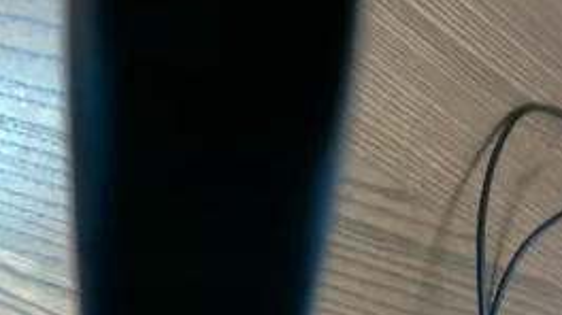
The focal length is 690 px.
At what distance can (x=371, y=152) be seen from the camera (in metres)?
0.41

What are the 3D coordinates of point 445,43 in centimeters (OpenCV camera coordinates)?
(9.3, -6.6, 44.6)

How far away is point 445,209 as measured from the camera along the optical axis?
456 millimetres

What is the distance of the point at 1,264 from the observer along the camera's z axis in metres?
0.28

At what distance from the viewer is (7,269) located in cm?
28.4

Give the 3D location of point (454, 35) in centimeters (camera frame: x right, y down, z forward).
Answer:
(9.9, -7.1, 45.0)

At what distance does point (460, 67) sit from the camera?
0.46 meters

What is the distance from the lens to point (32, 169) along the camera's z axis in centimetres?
29.0

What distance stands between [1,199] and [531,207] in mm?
363

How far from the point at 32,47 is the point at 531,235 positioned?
363 millimetres

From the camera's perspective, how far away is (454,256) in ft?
1.52

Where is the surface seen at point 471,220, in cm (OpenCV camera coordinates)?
(11.7, 4.2, 47.2)

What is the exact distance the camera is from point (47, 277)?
296mm

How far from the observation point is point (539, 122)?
1.660ft
